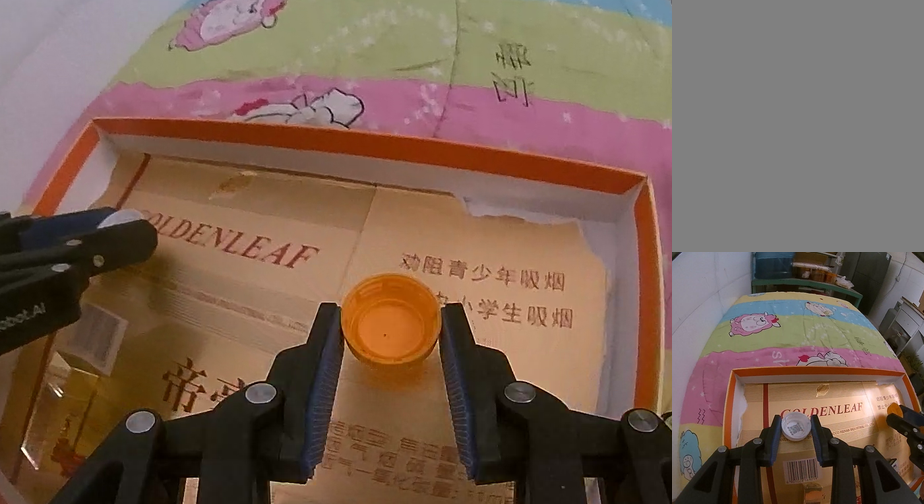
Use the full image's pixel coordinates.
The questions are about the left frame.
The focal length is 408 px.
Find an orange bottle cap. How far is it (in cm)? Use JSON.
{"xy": [390, 324], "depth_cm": 12.0}
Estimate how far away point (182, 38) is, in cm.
30.7
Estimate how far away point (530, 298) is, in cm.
14.4
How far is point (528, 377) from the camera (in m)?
0.128
